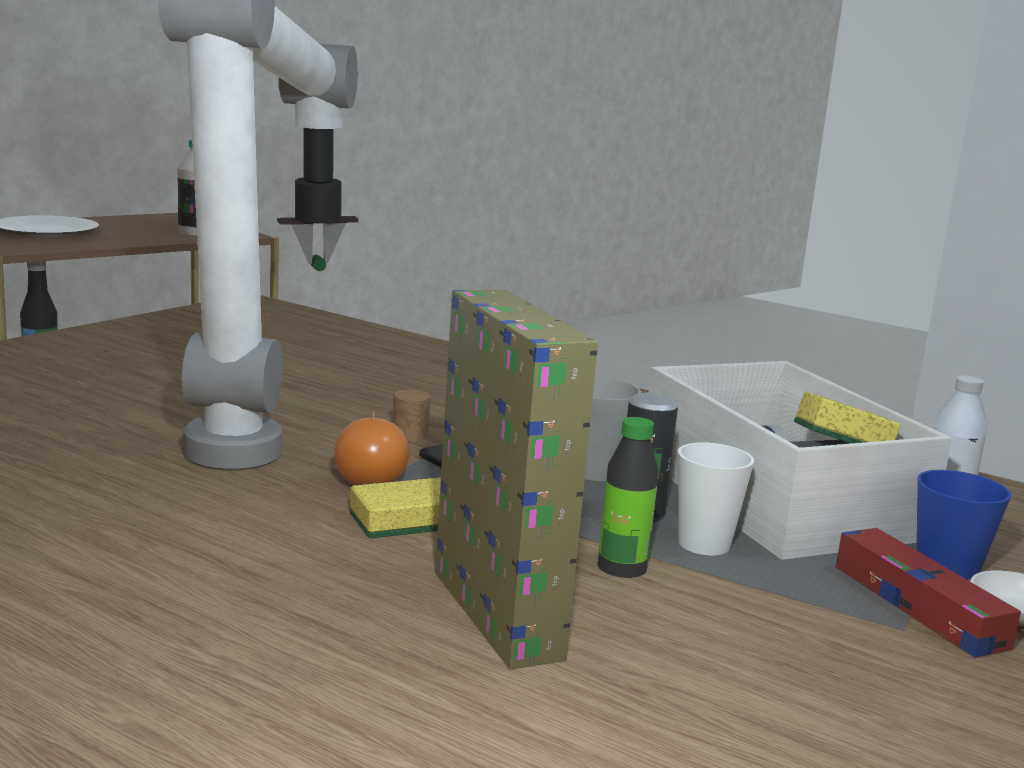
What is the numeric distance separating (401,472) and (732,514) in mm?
365

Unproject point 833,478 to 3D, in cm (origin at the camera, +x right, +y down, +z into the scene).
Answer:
(33.1, 9.7, 119.1)

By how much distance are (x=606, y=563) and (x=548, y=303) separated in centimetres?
388.2

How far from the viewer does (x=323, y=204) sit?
1.655 meters

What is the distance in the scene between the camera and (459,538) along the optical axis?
1.041 m

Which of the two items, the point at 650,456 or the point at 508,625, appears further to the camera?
the point at 650,456

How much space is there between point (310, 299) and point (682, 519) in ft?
10.179

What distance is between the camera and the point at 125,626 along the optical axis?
0.970 metres

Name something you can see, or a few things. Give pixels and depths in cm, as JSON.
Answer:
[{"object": "box", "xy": [929, 592], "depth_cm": 107.0}]

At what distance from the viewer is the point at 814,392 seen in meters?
1.440

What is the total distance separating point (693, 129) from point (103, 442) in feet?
14.300

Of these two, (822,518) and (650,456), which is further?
(822,518)

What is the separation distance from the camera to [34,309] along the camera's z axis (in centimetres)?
198.2

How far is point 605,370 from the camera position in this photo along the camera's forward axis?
173.03 inches

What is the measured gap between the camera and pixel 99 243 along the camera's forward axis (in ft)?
6.648

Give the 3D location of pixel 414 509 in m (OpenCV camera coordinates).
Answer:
(-0.100, 0.128, 1.183)

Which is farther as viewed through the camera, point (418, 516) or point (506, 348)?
point (418, 516)

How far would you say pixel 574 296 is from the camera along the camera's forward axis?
200.05 inches
